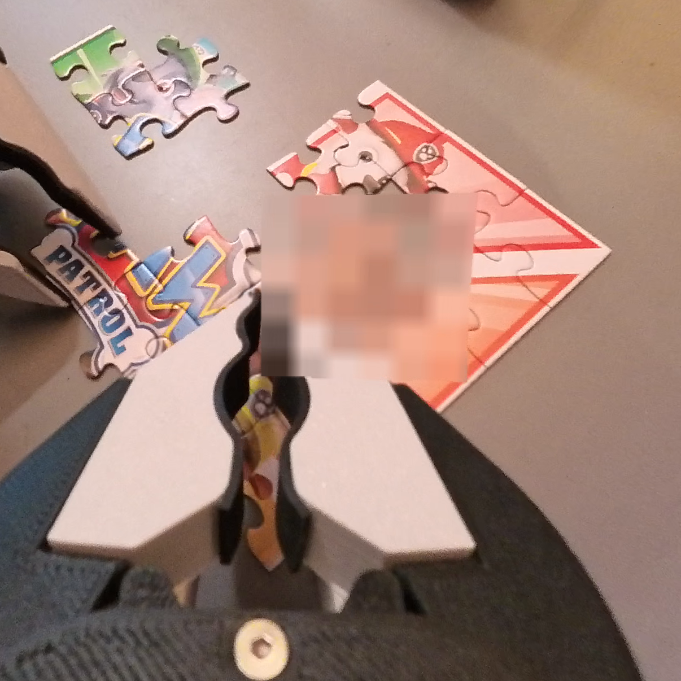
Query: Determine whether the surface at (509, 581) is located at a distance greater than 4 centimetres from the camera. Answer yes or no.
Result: Yes.
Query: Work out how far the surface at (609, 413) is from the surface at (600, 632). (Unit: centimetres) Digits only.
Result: 11.8
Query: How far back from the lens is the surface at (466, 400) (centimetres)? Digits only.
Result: 16.4
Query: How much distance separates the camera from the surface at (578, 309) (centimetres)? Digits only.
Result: 17.8
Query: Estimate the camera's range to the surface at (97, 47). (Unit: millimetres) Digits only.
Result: 205
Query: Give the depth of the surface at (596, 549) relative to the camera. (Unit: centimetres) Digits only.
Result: 15.2
